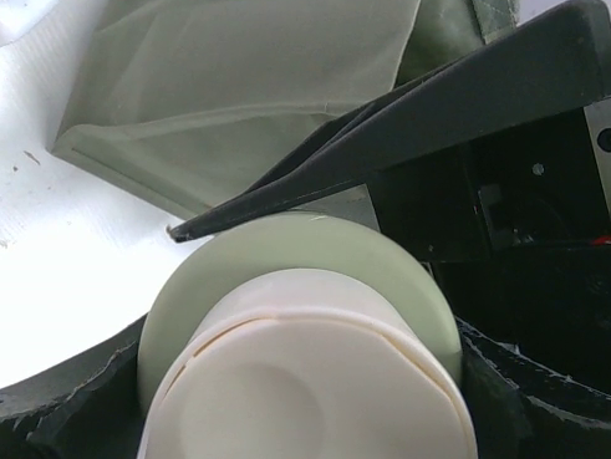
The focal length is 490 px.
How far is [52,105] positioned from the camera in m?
0.41

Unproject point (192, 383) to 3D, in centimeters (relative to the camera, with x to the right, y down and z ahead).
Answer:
(-1.7, 2.3, 7.0)

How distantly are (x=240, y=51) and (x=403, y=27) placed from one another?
11.9 cm

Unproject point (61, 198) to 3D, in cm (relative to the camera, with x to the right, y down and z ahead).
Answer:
(-20.9, -2.7, 41.7)

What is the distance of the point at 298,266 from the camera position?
0.10 m

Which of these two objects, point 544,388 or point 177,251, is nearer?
point 544,388

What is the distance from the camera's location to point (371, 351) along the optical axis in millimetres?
68

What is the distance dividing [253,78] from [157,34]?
0.392 ft

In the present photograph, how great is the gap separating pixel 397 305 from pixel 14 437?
6.8cm

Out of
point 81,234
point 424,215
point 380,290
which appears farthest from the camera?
point 81,234

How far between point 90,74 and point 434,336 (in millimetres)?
419

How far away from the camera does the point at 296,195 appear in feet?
0.49

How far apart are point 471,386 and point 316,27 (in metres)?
0.27

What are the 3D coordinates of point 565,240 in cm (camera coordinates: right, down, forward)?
(7.3, 0.3, 13.5)

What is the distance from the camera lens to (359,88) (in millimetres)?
268

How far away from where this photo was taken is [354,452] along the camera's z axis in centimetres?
6.9

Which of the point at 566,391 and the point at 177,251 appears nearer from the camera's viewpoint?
the point at 566,391

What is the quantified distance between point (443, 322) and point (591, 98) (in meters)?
0.06

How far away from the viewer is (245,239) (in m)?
0.10

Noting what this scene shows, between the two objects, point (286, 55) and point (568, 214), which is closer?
point (568, 214)

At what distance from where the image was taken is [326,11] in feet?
1.01

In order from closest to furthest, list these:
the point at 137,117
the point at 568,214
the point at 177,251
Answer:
1. the point at 568,214
2. the point at 137,117
3. the point at 177,251

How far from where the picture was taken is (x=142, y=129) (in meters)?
0.35
